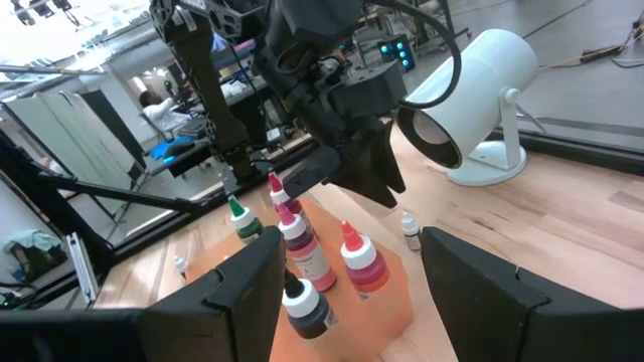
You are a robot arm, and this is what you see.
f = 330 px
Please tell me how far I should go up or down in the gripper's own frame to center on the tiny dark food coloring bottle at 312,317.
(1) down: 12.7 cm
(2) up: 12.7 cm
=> 1
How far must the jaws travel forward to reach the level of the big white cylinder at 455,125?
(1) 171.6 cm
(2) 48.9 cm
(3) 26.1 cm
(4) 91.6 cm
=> 3
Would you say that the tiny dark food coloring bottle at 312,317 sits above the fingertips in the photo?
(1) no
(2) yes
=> 1
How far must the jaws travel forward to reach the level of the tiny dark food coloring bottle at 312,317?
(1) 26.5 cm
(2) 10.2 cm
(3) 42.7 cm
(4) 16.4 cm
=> 2
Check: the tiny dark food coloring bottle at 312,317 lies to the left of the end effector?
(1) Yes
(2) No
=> 1
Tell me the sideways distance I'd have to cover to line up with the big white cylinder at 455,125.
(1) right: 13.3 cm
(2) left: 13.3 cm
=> 1
